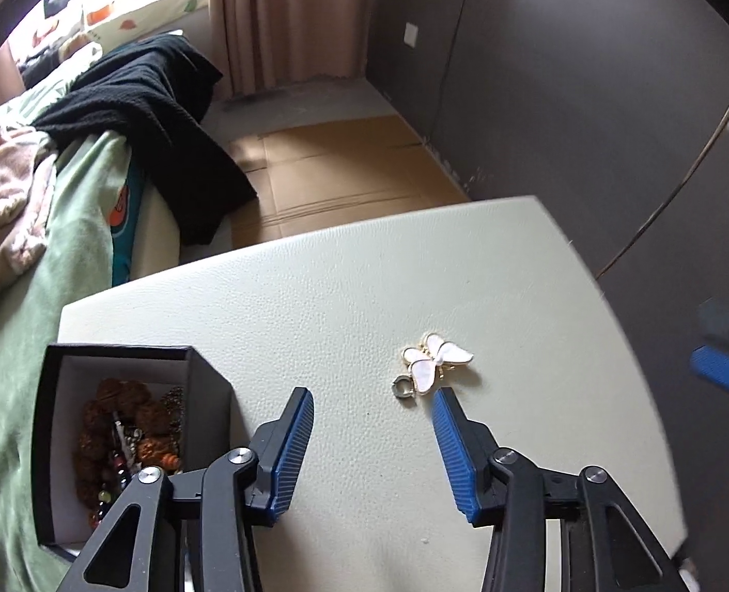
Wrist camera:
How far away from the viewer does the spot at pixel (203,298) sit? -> about 19.0 centimeters
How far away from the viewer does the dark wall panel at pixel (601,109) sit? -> about 38.3 centimeters
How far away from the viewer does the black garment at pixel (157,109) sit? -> about 42.2 centimeters
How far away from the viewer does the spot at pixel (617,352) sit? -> about 18.5 centimeters
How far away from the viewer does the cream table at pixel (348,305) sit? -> about 19.5 centimeters
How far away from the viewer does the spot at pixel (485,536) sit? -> about 12.7 centimeters
